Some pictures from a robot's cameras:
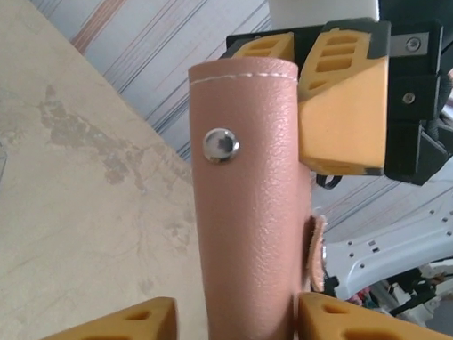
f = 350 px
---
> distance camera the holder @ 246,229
Somewhere near 8.1cm.
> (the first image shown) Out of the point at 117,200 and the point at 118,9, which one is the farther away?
Looks like the point at 118,9.
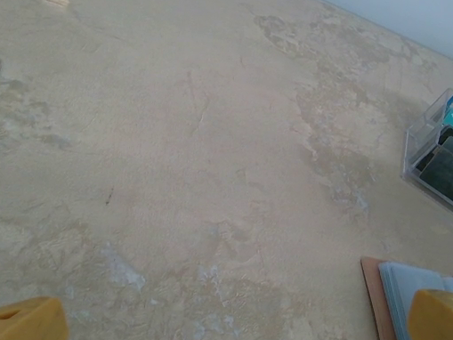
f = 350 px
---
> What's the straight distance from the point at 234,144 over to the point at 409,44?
Looks like 51.0cm.
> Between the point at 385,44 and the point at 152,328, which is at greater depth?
The point at 385,44 is more distant.
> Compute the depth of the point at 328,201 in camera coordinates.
The depth is 30.6cm.
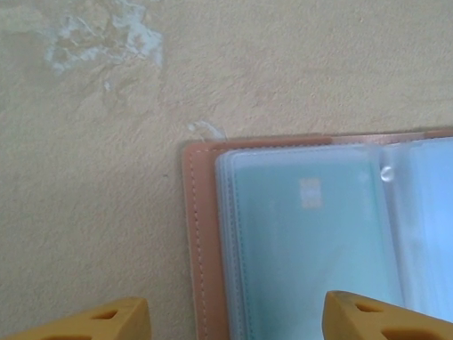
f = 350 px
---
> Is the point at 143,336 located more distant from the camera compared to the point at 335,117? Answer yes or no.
no
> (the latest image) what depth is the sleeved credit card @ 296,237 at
About 12.0cm.
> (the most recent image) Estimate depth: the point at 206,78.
It's roughly 13.4cm from the lens.
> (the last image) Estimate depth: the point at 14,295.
The camera is 11.1cm from the point at 14,295.
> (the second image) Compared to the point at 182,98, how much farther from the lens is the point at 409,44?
Roughly 32.3cm farther from the camera.
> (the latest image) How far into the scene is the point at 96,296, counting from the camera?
Approximately 11.5cm.
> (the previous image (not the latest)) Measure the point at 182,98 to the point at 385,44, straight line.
They're about 43.3cm apart.
